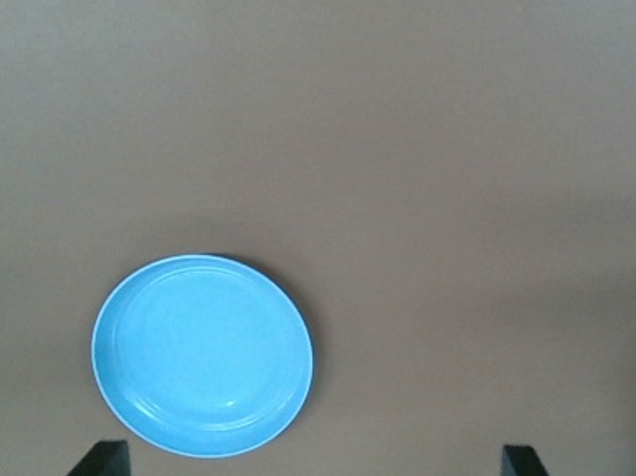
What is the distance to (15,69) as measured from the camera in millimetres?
544

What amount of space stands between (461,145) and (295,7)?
181 mm

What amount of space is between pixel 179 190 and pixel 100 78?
4.49 inches

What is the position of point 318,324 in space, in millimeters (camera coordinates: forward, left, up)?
(586, -1, -80)

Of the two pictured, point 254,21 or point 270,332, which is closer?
point 254,21

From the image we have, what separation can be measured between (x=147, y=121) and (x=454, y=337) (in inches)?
13.23

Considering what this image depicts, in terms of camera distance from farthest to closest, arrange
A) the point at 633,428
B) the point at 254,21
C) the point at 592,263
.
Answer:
the point at 633,428 > the point at 592,263 > the point at 254,21

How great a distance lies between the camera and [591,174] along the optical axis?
0.54 m

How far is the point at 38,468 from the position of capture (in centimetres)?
63.8

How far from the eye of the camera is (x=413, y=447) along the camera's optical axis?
61.2 cm

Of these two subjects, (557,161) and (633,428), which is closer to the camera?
(557,161)

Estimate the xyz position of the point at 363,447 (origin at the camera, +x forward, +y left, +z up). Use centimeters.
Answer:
(61.5, -4.5, -20.5)

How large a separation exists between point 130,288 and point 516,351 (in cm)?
35.9

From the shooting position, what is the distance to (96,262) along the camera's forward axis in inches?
22.93

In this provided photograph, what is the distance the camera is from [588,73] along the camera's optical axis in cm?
51.8

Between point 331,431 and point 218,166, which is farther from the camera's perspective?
point 331,431

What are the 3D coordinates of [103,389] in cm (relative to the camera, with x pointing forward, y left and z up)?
(59.0, 19.5, -13.8)

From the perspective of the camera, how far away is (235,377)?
597 mm

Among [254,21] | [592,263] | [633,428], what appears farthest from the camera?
[633,428]

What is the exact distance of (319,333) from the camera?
0.59m

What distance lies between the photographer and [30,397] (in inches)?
24.39

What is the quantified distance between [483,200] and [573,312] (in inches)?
5.46

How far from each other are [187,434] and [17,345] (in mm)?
179
